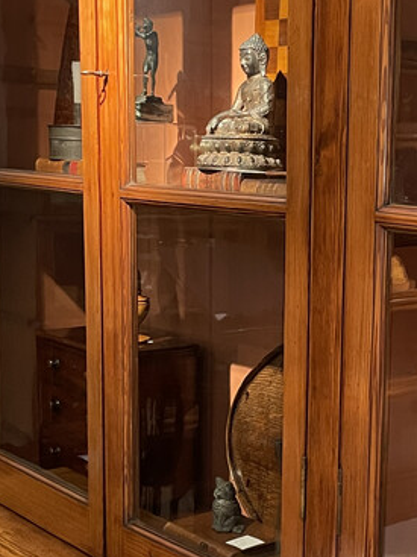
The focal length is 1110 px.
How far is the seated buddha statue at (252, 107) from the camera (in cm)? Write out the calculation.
Edge pixels: (254, 33), (253, 176)
Real size ≈ 17.1 cm
Size in pixels = √((254 − 253)² + (176 − 33)²) = 143 px
Depth = focal length × real size / size in pixels = 1110 × 17.1 / 143 = 132.7 cm
